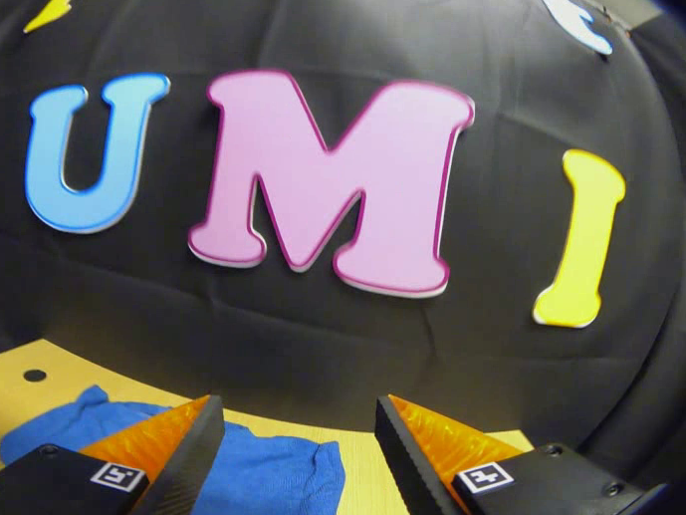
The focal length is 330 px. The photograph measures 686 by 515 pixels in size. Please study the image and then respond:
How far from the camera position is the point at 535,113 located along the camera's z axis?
1.220 feet

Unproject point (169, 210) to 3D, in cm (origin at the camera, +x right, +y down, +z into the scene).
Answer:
(-24.5, -7.8, 40.1)

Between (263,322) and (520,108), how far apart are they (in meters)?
0.531

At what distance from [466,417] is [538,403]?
0.162 meters

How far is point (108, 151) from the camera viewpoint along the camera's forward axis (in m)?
0.372

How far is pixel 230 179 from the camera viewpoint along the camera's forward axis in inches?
15.38

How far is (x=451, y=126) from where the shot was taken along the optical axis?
0.376 meters

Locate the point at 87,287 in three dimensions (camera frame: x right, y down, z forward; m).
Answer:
(-0.451, 0.061, 0.428)

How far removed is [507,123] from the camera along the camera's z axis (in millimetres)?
377

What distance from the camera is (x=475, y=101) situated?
0.371 m

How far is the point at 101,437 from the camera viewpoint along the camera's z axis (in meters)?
0.291

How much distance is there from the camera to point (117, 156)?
375 mm

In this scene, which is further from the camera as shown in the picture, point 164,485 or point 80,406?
point 80,406

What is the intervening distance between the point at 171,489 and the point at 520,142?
1.703 ft

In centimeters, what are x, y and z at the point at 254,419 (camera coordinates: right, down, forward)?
(-14.7, 33.0, 48.2)

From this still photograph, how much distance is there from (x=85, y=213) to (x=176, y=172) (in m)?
0.196

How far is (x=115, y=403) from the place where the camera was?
393 mm

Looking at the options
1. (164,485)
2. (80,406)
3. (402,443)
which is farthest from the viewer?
(80,406)

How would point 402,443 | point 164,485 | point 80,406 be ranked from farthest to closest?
point 80,406, point 402,443, point 164,485

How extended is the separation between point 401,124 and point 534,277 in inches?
12.34

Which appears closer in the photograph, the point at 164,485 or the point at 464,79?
the point at 164,485

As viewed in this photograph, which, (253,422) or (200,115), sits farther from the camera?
(253,422)

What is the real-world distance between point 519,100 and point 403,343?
0.452 m
